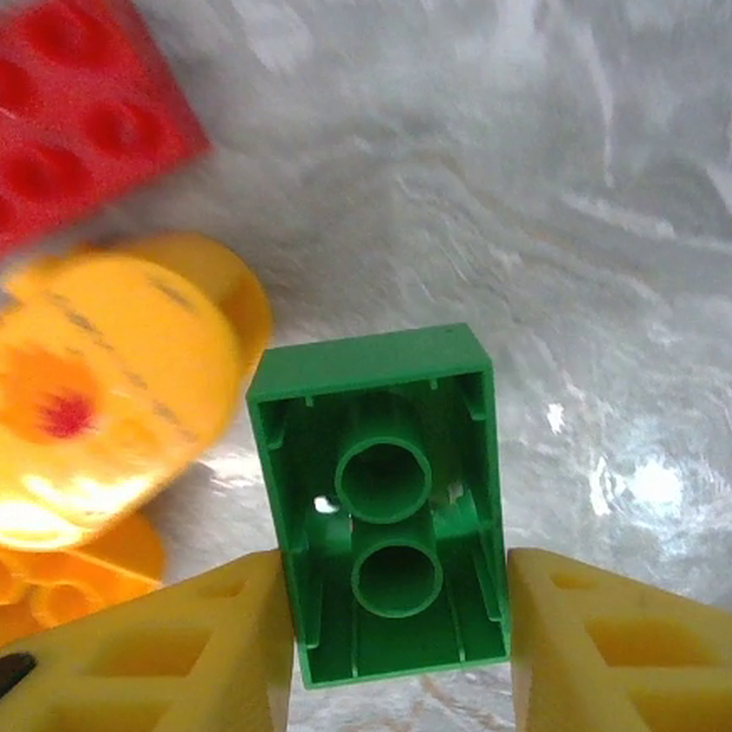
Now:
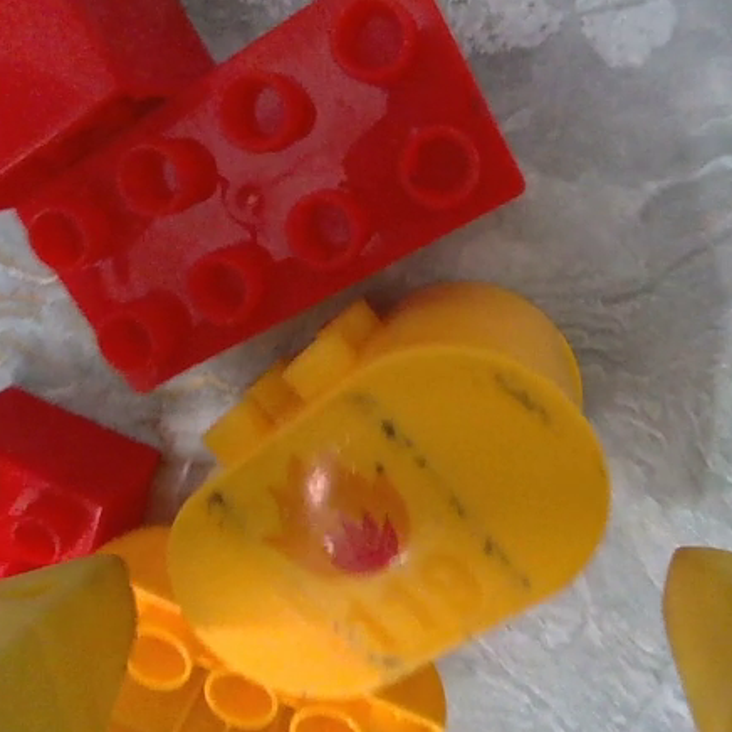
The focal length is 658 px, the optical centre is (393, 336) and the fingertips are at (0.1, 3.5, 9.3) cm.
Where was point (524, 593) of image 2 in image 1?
[190, 445]
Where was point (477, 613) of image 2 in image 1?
[157, 464]
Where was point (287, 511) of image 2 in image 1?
[0, 387]
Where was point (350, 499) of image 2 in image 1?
[51, 376]
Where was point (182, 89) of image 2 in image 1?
out of view
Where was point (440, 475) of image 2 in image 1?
[118, 355]
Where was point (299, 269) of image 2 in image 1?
[18, 207]
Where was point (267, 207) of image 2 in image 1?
out of view
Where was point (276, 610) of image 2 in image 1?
out of view
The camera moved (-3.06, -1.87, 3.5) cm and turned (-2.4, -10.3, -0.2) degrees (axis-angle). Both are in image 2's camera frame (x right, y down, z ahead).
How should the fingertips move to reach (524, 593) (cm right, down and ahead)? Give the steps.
Match in image 1: (190, 445)
Lens distortion: small
With the camera's turn undone = (190, 445) rotated by (2.4, 10.3, 0.2) degrees = (315, 413)
Disparity in x = 315 − 524 = -209 px
Pixels from centre = 315 − 393 = -78 px
Depth = (focal length × move right − pixels from centre × move ahead) ÷ disparity = (658 × (-3.06) − (-78) × 3.5) ÷ (-209) = (-2013.48 − (-273)) ÷ (-209) = -1740.48 ÷ (-209) = 8.3 cm
Right of the camera = (x − centre x) × depth ÷ focal length = (524 − 393) × 8.3 ÷ 658 = 1.7 cm
Down from the camera = (y − centre y) × depth ÷ focal length = (593 − 336) × 8.3 ÷ 658 = 3.2 cm
Offset = (right, down, depth) − fingertips = (1.7, 3.2, 8.3) − (0.1, 3.5, 9.3) = (1.6, -0.3, -1.0) cm
Between the fingers? yes
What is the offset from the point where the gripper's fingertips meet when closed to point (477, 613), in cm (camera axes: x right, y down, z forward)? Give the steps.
Match in image 1: (157, 464)
Lens distortion: small
With the camera's turn undone = (157, 464) rotated by (2.4, 10.3, 0.2) degrees = (285, 430)
Disparity in x = 285 − 477 = -192 px
Pixels from centre = 285 − 393 = -108 px
Depth = (focal length × move right − pixels from centre × move ahead) ÷ disparity = (658 × (-3.06) − (-108) × 3.5) ÷ (-192) = (-2013.48 − (-378)) ÷ (-192) = -1635.48 ÷ (-192) = 8.5 cm
Right of the camera = (x − centre x) × depth ÷ focal length = (477 − 393) × 8.5 ÷ 658 = 1.1 cm
Down from the camera = (y − centre y) × depth ÷ focal length = (613 − 336) × 8.5 ÷ 658 = 3.6 cm
Offset = (right, down, depth) − fingertips = (1.1, 3.6, 8.5) − (0.1, 3.5, 9.3) = (1.0, 0.1, -0.8) cm
Between the fingers? yes
